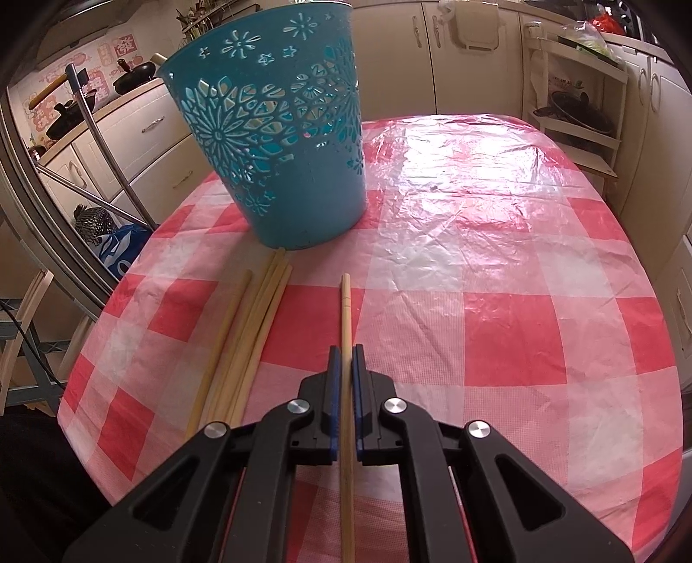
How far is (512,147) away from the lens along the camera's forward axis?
0.773 feet

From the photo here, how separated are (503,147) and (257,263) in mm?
292

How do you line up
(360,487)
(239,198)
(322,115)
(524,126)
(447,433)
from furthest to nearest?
(524,126) > (239,198) > (322,115) > (360,487) > (447,433)

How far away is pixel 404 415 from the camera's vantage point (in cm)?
7.4

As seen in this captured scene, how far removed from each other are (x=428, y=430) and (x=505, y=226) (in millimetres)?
161

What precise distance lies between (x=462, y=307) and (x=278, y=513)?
0.129m

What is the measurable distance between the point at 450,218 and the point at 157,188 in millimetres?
1264

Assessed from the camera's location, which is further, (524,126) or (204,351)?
(524,126)

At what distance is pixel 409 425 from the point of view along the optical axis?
0.227 ft

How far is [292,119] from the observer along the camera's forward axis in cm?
11.8

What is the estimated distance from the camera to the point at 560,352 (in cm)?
10.3

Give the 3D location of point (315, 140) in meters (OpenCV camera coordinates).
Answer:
(-0.018, -0.085, 0.133)

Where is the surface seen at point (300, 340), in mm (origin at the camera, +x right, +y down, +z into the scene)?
(-26, 28, 145)

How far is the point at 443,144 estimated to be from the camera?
25.9cm

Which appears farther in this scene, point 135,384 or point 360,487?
point 135,384

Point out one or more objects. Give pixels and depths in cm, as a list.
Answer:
- red-and-white checked cloth (476, 303): 13.5 cm
- teal basket (277, 130): 12.0 cm

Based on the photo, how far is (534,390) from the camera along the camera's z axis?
0.097 meters

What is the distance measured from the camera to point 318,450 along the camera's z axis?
0.065 meters
